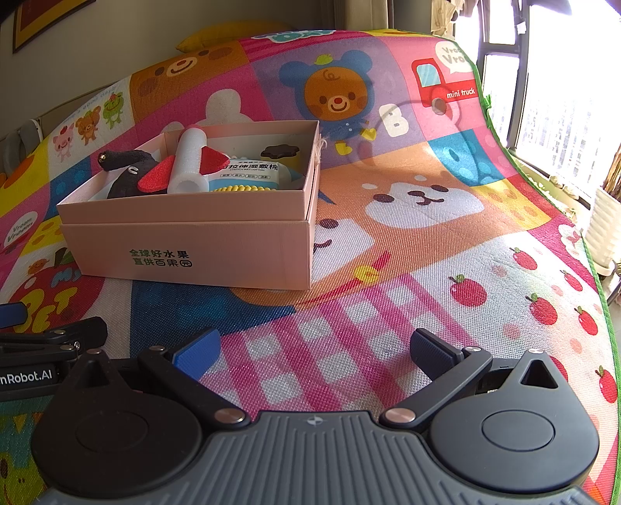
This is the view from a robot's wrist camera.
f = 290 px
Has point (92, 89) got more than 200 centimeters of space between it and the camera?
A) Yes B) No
B) No
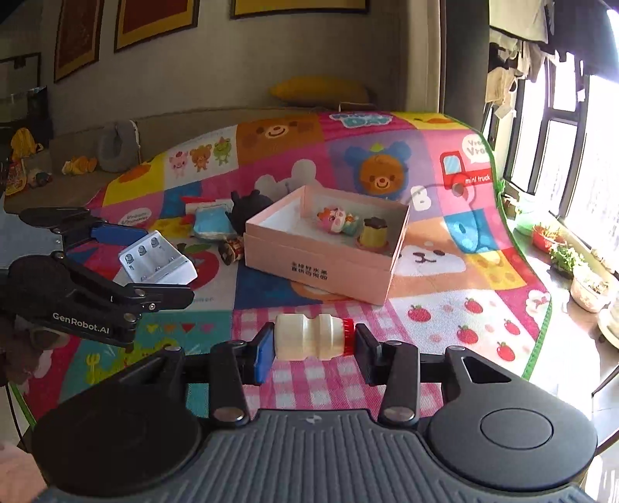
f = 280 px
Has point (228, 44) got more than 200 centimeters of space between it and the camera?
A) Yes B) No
B) No
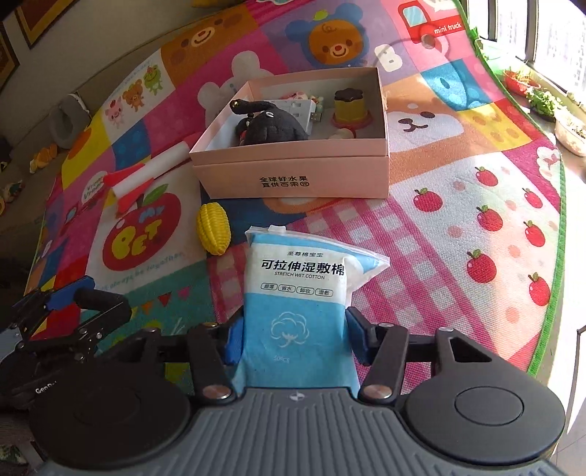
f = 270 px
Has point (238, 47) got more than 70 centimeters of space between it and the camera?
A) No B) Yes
A) No
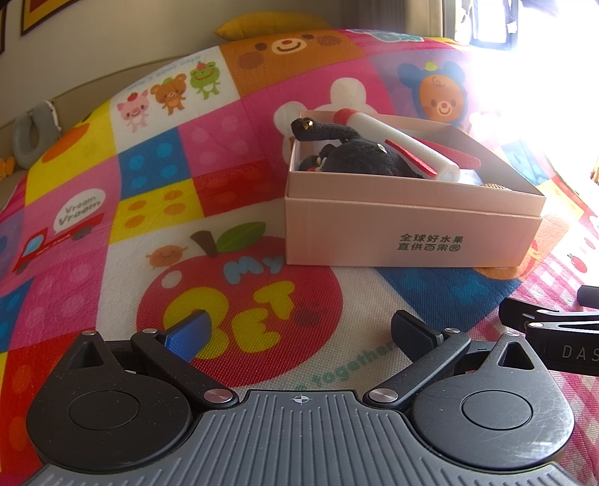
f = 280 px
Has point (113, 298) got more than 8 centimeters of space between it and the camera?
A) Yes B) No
A) Yes
